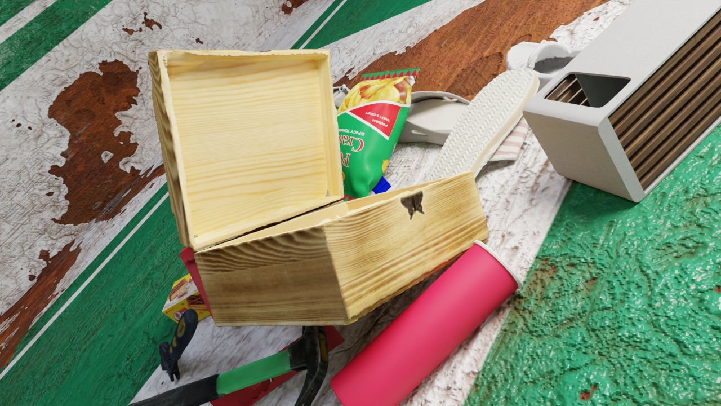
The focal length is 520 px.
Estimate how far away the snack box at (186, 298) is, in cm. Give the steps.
Edges: (177, 280), (198, 321)
Physical size ≈ 8.9 cm
Size in the image = √((198 - 177)² + (321 - 280)²) = 46 px
Depth = focal length × physical size / size in the image = 520 × 8.9 / 46 = 100.6 cm
